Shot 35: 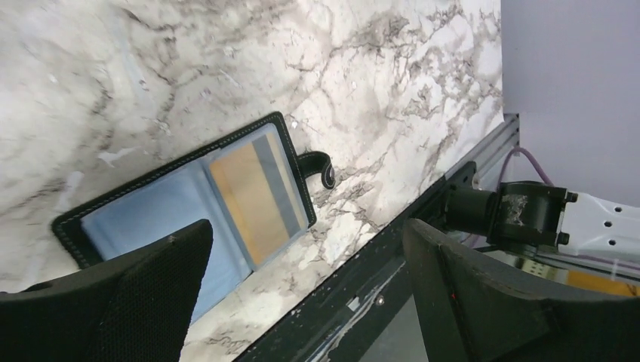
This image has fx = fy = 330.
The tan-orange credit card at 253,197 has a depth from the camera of 9.2 in.
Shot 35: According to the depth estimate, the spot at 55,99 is 6.2 in from the camera.
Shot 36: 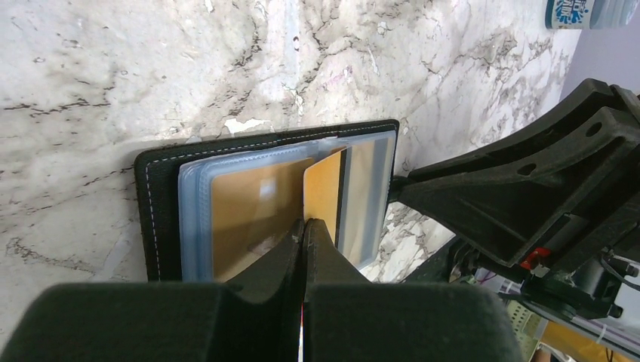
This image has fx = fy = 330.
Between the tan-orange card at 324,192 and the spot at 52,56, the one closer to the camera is the spot at 52,56.
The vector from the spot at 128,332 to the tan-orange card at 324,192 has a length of 5.2 in.
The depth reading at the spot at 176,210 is 4.6 in.
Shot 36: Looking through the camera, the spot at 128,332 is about 1.2 in away.
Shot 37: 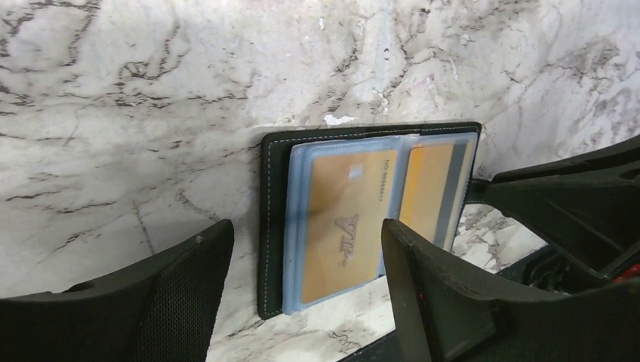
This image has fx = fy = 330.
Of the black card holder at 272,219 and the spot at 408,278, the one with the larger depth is the black card holder at 272,219.
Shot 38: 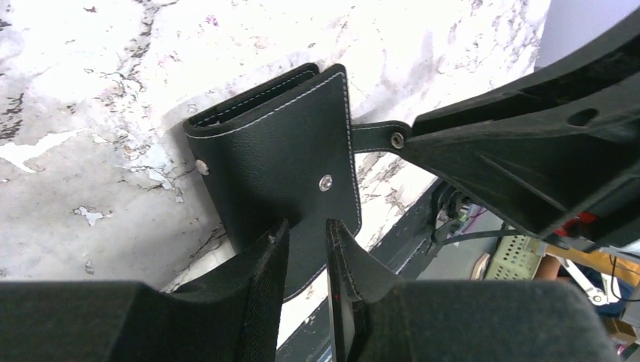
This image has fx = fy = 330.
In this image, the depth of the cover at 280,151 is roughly 5.2 in.
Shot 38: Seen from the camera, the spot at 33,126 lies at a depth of 3.4 in.
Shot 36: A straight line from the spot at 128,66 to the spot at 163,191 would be 1.6 in long.
